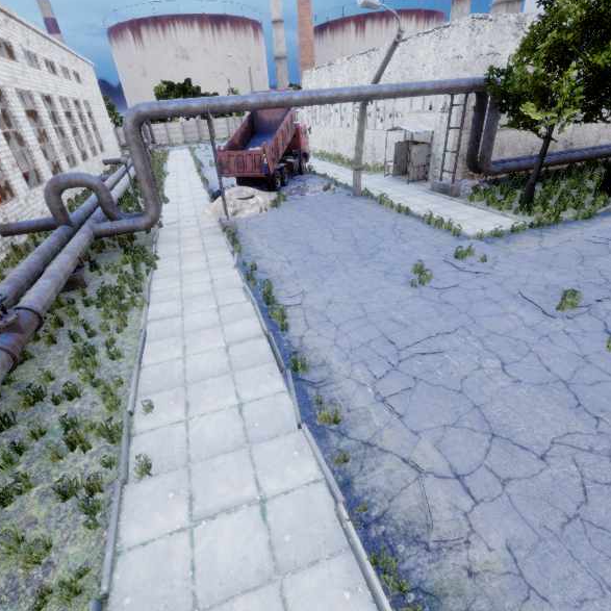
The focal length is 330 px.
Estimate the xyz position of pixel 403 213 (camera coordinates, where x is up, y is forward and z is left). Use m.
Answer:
(4.46, 16.45, -4.77)

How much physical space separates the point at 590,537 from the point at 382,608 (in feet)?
9.31

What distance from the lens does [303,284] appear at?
10688 millimetres

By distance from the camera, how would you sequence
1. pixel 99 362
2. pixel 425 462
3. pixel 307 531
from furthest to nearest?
pixel 99 362
pixel 425 462
pixel 307 531

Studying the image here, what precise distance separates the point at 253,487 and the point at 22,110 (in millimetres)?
26660

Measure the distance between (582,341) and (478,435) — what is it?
157 inches

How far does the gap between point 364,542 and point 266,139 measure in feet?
80.7

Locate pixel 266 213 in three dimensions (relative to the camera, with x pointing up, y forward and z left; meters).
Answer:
(4.95, 18.13, 2.10)

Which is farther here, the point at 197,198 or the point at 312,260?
the point at 197,198

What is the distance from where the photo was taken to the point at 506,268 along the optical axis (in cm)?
1076

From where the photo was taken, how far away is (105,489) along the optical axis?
5117mm

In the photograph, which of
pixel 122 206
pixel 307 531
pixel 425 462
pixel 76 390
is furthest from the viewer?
pixel 122 206

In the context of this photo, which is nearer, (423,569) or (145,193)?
(423,569)

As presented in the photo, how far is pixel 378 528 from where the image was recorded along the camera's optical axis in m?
4.43

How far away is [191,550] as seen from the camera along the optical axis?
432 centimetres

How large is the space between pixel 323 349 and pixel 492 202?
13755mm

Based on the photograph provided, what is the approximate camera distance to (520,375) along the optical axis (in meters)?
6.69

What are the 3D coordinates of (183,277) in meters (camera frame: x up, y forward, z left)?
(0.99, 11.77, 4.33)

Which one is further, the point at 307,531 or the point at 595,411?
the point at 595,411

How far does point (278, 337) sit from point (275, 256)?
5.32 m

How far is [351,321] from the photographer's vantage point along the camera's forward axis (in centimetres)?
873

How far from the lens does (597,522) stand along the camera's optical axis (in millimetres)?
4350

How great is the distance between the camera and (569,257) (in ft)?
36.5
